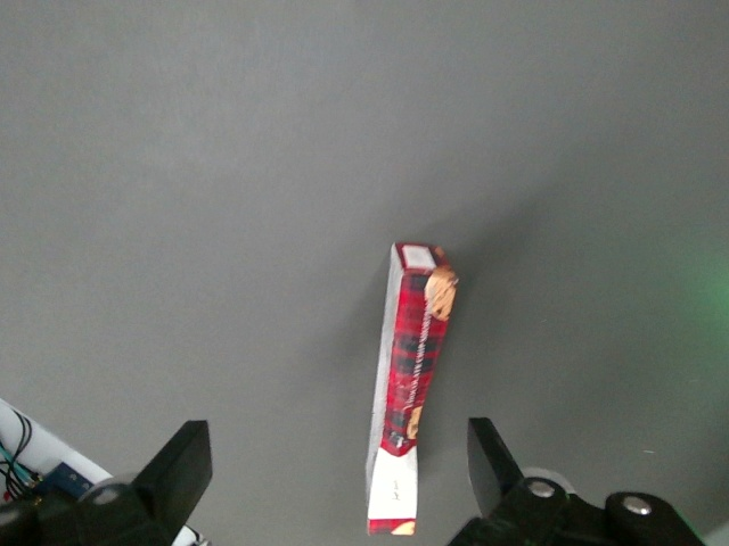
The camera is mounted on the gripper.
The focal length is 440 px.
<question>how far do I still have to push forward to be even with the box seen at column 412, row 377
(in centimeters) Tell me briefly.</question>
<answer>15.7 cm forward.</answer>
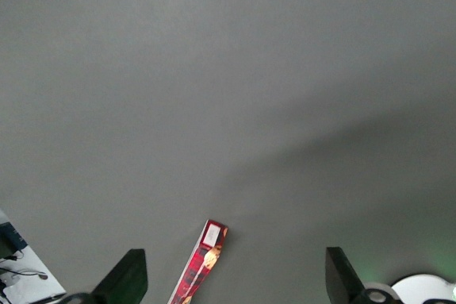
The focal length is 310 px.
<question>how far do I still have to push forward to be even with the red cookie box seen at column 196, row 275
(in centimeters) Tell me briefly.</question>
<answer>32.3 cm forward.</answer>
